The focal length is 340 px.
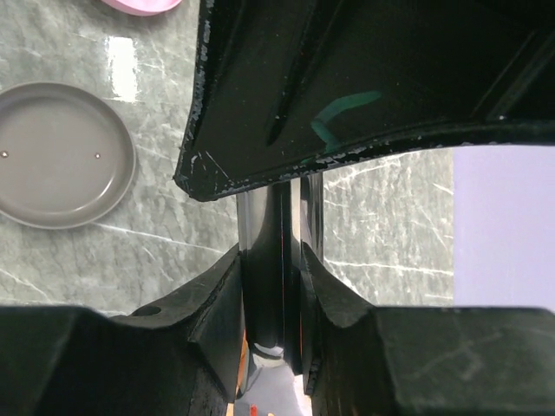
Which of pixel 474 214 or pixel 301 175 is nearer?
pixel 301 175

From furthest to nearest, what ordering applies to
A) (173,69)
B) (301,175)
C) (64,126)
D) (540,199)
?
(540,199)
(173,69)
(64,126)
(301,175)

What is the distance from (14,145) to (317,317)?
0.290 m

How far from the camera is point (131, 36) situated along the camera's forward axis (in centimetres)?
31.1

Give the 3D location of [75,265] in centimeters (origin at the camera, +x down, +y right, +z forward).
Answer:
(5.2, -18.2, 29.5)

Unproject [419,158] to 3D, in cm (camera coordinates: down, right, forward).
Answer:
(-7.9, 22.2, 55.8)

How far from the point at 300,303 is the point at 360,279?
399mm

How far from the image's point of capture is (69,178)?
28.4cm

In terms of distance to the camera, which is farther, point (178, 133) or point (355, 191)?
point (355, 191)

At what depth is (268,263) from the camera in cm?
12.0

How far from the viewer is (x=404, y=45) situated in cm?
6.5

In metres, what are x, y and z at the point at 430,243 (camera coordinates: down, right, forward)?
(0.065, 0.253, 0.586)

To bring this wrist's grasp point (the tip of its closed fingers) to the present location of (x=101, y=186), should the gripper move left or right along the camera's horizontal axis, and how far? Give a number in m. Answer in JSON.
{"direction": "left", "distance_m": 0.156}

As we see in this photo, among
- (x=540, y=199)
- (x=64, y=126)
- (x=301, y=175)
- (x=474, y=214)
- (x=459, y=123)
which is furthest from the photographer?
(x=474, y=214)

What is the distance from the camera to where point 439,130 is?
0.203 ft

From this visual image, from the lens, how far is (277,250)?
119mm

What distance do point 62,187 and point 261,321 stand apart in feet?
0.793

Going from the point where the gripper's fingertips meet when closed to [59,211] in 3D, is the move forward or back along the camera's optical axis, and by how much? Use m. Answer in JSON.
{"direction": "forward", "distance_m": 0.130}

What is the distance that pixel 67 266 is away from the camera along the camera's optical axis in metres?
0.291

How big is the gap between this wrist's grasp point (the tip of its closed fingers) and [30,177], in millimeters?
230

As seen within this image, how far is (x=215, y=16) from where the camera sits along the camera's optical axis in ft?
0.246

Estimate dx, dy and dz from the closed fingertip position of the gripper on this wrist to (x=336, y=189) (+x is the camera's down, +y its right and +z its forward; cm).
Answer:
(-4.1, 7.5, 30.9)

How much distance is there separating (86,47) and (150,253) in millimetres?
192

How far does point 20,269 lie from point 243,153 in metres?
0.281

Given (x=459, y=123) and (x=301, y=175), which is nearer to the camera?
(x=459, y=123)

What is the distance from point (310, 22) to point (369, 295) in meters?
0.485

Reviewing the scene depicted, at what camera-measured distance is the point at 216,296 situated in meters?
0.086
